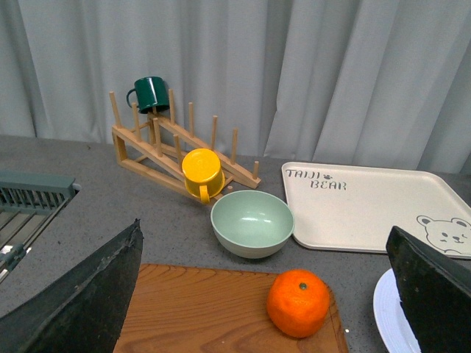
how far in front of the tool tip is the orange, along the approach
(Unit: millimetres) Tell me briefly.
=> 137 millimetres along the approach axis.
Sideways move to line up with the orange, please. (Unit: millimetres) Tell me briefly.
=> 61 millimetres right, approximately.
